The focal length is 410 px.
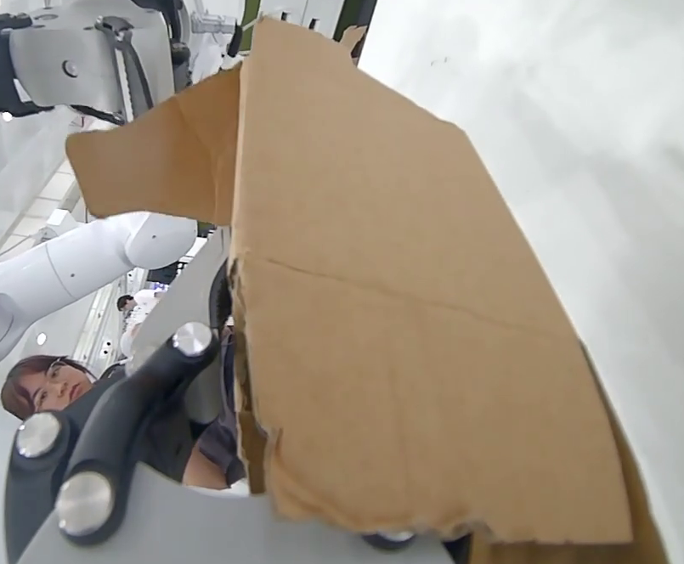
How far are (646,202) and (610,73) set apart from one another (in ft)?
0.229

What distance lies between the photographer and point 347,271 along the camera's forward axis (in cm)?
7.7

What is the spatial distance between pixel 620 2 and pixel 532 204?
0.367 feet

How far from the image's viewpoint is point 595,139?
0.222 metres

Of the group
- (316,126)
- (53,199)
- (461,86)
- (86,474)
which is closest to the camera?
(86,474)

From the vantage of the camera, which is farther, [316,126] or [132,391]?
[316,126]

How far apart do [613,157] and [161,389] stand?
0.762 feet

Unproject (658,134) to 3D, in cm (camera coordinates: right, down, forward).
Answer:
(14.0, -6.5, 19.3)

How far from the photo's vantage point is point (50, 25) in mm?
144

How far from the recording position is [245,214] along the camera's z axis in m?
0.072

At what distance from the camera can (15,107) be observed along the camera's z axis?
16.2 cm

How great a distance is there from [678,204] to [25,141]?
7.341 meters

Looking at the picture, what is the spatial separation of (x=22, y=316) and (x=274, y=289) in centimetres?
55.4

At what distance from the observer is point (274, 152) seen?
0.086m

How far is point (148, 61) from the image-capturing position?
0.154 meters

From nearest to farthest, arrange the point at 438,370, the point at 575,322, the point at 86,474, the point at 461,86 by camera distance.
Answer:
the point at 86,474
the point at 438,370
the point at 575,322
the point at 461,86

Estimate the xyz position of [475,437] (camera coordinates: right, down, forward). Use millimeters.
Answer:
(21, 25, 73)

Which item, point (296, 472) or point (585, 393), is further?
point (585, 393)

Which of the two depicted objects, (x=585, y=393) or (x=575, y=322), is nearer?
(x=585, y=393)

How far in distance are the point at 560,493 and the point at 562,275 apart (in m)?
0.189

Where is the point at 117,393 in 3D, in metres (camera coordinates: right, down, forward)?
(-0.041, 0.021, 0.070)

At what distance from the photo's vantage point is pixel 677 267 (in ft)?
0.613

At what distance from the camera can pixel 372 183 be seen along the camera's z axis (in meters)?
0.094
